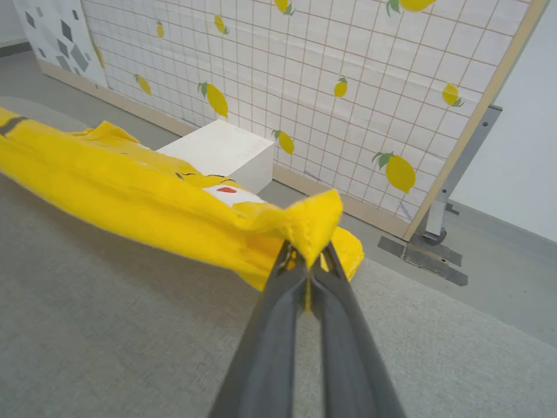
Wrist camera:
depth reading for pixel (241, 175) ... 785mm
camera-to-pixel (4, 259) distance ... 262mm
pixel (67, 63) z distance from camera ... 1237mm
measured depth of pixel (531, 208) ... 724mm
